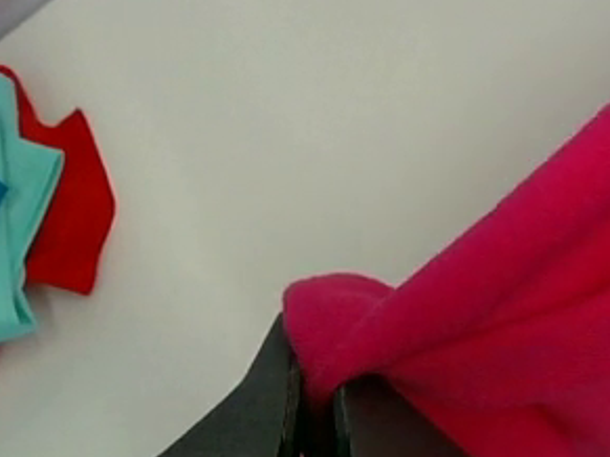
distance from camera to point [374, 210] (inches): 22
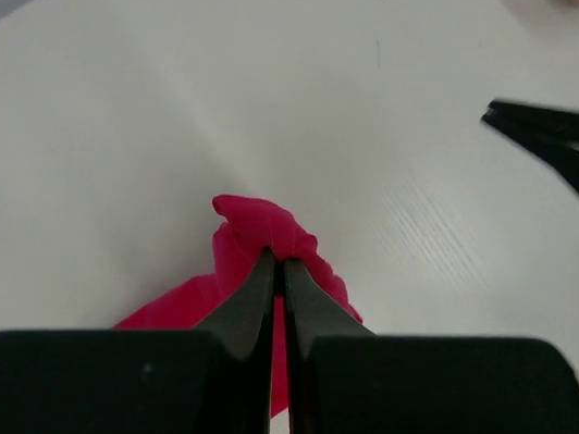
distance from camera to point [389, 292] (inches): 16
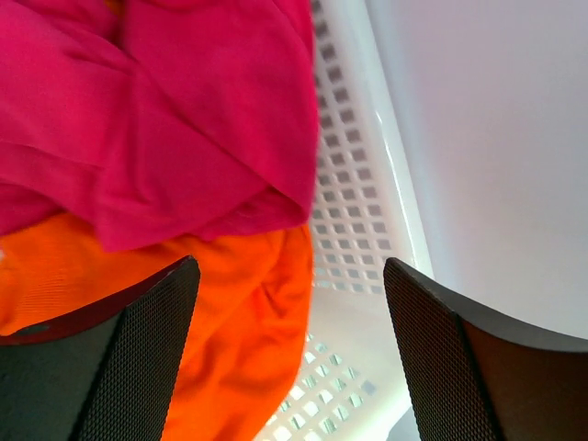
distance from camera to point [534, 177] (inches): 6
